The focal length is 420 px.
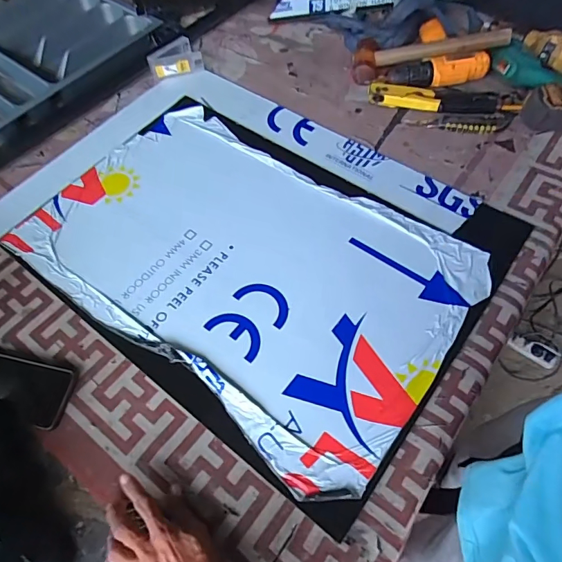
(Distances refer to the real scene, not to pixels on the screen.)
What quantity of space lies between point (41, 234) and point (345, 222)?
501mm

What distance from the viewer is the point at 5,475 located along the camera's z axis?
19.03 inches

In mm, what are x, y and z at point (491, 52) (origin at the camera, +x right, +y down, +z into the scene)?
(395, -428, 803)

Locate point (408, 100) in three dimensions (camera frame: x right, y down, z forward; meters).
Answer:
(0.240, -0.342, 0.806)

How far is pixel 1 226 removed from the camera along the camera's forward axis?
2.371 feet

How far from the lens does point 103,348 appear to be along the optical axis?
601 millimetres

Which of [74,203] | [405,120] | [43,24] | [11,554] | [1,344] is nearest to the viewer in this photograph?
[11,554]

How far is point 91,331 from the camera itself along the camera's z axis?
2.006 ft

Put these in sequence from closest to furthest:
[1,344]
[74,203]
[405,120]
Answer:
[1,344]
[74,203]
[405,120]

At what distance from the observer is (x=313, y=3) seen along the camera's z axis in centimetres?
92.1

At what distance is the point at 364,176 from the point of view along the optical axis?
2.440ft

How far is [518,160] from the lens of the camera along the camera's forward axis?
0.744m

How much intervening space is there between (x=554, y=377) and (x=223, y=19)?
1.345 m

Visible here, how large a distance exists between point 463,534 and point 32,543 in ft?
1.509

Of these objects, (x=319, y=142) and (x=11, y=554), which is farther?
(x=319, y=142)

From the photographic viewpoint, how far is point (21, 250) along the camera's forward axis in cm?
68.3

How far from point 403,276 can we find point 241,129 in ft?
1.382

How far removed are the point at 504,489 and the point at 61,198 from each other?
766 millimetres

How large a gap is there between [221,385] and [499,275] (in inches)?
17.01

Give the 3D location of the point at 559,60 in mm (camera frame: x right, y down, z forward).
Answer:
(513, -406, 789)

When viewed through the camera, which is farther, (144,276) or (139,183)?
(139,183)

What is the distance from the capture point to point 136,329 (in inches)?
23.84

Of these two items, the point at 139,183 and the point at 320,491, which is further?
the point at 139,183
